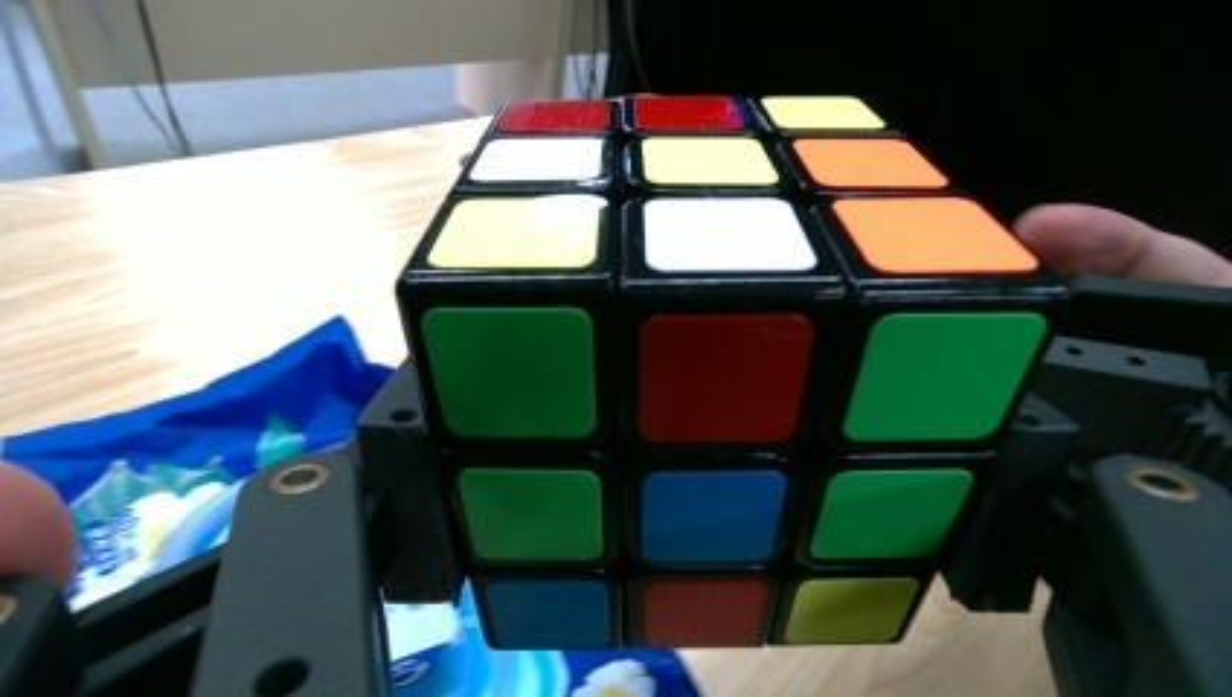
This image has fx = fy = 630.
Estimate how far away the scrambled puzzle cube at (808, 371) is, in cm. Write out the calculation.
Actual size ≈ 6.1 cm
Opposite edges: (419, 371), (1030, 371)
Size in pixels = 1030 - 419 = 611 px
Depth = focal length · actual size / size in pixels = 630 · 6.1 / 611 = 6.3 cm
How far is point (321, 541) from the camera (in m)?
0.060
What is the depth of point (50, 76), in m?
1.221
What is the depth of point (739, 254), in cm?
6.2
